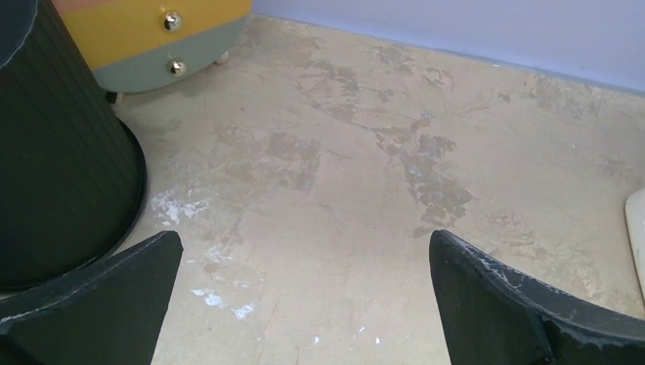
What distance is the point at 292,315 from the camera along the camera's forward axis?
484 millimetres

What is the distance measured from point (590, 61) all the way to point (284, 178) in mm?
606

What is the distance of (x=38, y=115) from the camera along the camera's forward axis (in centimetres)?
28.4

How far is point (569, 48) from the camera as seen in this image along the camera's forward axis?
717 millimetres

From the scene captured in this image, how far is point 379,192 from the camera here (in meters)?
0.573

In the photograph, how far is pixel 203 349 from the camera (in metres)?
0.450

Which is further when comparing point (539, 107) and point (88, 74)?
point (539, 107)

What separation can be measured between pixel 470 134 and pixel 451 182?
10.0cm

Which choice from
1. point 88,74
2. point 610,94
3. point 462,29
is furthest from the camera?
point 610,94

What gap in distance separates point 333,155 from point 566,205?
0.363 m

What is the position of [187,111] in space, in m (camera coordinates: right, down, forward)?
(-0.182, -0.095, 0.565)

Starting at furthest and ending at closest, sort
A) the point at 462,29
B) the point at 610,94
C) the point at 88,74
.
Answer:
the point at 610,94, the point at 462,29, the point at 88,74

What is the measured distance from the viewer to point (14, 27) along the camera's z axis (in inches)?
9.96

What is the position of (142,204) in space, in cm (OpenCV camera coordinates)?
(-21.2, 2.6, 49.6)

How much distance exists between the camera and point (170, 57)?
50.2 cm

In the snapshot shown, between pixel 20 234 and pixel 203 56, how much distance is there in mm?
300

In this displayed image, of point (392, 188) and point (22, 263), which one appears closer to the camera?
point (22, 263)

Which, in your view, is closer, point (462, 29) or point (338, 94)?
point (338, 94)

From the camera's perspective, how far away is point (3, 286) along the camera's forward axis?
0.421 meters

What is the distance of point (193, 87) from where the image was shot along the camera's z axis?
0.582 metres

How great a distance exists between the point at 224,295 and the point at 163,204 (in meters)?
0.131

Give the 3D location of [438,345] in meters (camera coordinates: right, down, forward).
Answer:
(0.138, 0.194, 0.502)

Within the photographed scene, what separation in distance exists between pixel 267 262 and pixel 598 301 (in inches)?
17.87
